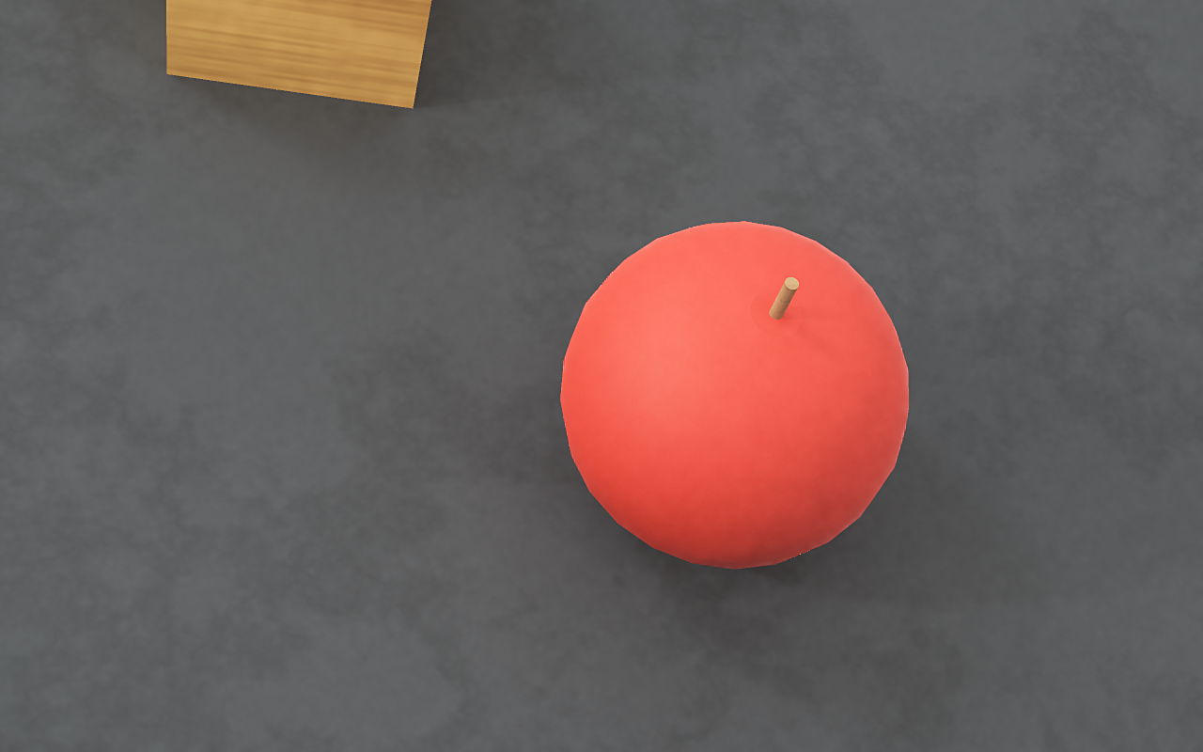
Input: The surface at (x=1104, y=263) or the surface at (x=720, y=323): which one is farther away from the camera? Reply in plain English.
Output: Comparing the surface at (x=1104, y=263) with the surface at (x=720, y=323), the object at greater depth is the surface at (x=1104, y=263).
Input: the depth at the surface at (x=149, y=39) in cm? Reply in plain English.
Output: The camera's distance to the surface at (x=149, y=39) comes out to 41.6 cm.
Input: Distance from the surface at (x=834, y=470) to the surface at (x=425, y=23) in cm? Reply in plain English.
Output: The surface at (x=834, y=470) lies at a distance from the surface at (x=425, y=23) of about 13.0 cm.
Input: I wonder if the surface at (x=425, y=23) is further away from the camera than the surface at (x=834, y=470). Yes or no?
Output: yes
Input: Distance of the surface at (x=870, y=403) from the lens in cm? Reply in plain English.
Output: The surface at (x=870, y=403) has a depth from the camera of 34.2 cm.
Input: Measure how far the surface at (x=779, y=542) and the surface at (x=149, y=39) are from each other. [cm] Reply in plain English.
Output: Going straight from the surface at (x=779, y=542) to the surface at (x=149, y=39) covers 17.8 cm.
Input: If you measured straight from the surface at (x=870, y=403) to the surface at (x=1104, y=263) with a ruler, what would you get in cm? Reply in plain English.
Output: Measured point to point, the surface at (x=870, y=403) and the surface at (x=1104, y=263) are 11.8 cm apart.
